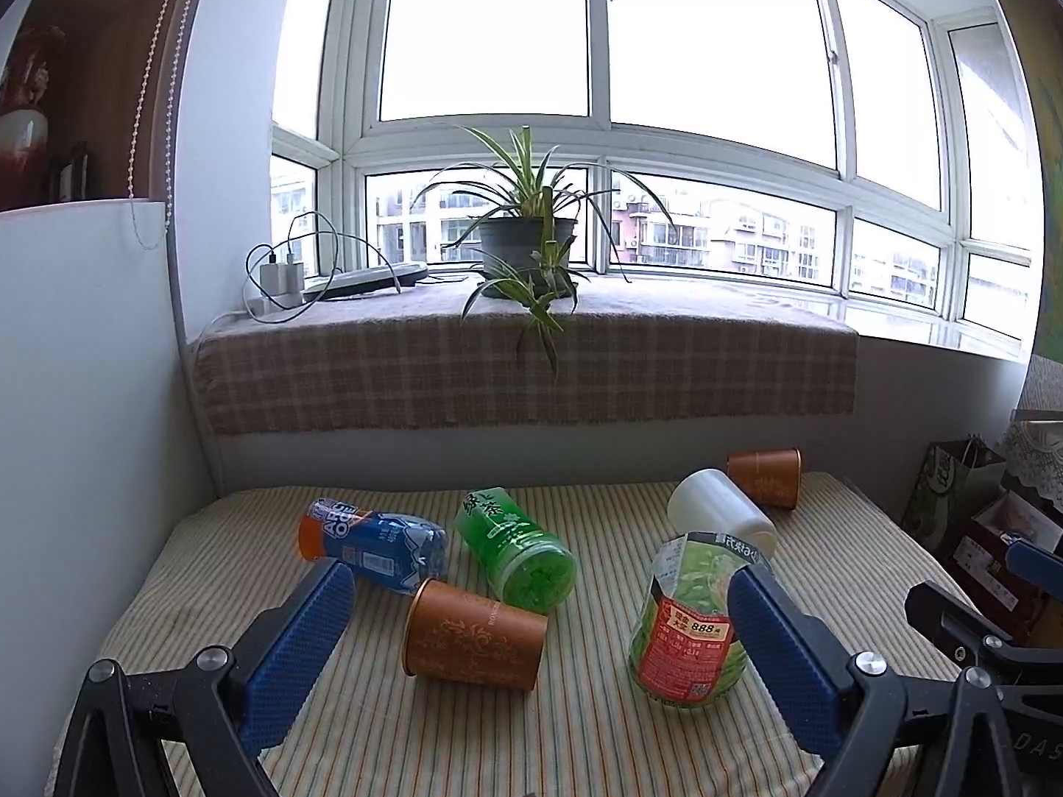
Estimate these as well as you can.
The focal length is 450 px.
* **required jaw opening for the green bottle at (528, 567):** 5.6 centimeters
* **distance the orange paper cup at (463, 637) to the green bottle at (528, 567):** 8.1 centimeters
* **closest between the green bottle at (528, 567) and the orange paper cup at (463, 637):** The orange paper cup
